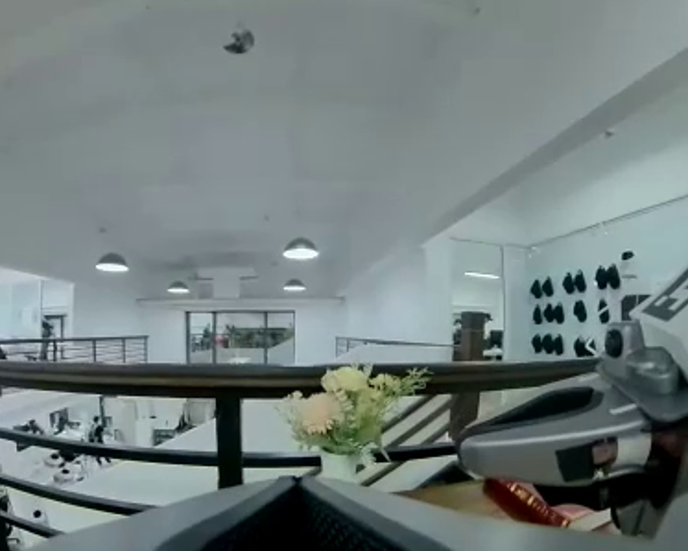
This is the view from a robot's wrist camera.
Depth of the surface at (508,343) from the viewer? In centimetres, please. 371 centimetres
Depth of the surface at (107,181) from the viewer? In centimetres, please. 308 centimetres
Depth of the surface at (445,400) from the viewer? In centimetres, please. 220 centimetres
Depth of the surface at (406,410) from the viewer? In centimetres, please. 206 centimetres
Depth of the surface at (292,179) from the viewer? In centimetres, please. 388 centimetres
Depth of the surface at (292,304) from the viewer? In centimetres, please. 587 centimetres
